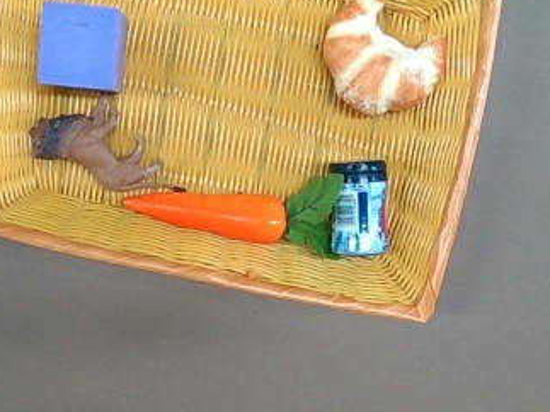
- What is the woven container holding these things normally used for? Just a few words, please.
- Holding or carrying items
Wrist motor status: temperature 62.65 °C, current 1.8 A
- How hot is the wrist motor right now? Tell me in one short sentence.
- The wrist motor is at 62.65 °C.
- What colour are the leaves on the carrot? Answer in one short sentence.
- The carrot's leaves are green.
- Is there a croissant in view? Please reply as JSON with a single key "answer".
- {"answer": "yes"}
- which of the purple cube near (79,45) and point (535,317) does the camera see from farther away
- Point (535,317)
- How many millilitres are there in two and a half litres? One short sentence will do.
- There are 2,500 millilitres in two and a half litres.
